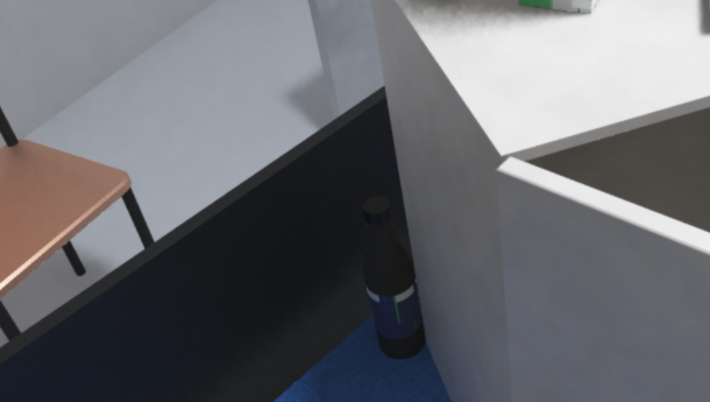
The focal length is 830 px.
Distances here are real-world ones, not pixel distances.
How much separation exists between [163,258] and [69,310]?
0.107m

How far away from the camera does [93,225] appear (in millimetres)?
2582

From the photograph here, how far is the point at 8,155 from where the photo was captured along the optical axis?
6.862 ft

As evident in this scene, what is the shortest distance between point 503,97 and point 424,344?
1.914ft

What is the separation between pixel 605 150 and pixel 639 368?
0.970 feet

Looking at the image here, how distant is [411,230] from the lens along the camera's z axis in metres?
0.902

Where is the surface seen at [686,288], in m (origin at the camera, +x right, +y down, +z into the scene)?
(0.170, 0.045, 0.416)

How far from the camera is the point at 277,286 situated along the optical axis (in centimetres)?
104.3

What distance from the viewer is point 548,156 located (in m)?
0.738

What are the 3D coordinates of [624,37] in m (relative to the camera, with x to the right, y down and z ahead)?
(0.182, -0.110, 0.550)

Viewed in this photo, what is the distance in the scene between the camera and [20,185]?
6.505ft

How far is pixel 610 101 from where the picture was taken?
497 mm

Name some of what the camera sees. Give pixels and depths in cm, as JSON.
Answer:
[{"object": "bottle", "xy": [391, 284], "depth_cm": 95.3}]

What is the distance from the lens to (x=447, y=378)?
3.130 feet
